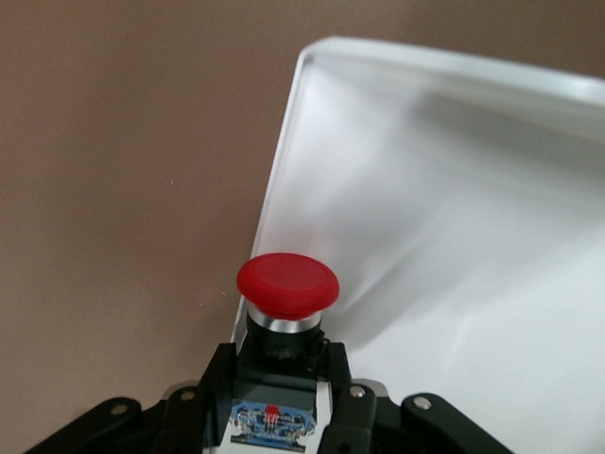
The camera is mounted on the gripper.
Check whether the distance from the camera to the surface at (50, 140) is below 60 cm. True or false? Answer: true
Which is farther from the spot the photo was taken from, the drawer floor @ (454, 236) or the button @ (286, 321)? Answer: the drawer floor
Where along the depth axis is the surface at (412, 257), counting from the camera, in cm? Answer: 17.7 cm
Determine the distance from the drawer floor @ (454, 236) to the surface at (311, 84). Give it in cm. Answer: 10.1 cm
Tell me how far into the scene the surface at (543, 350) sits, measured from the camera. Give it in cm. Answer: 17.3 cm
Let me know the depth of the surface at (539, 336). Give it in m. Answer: 0.169 m
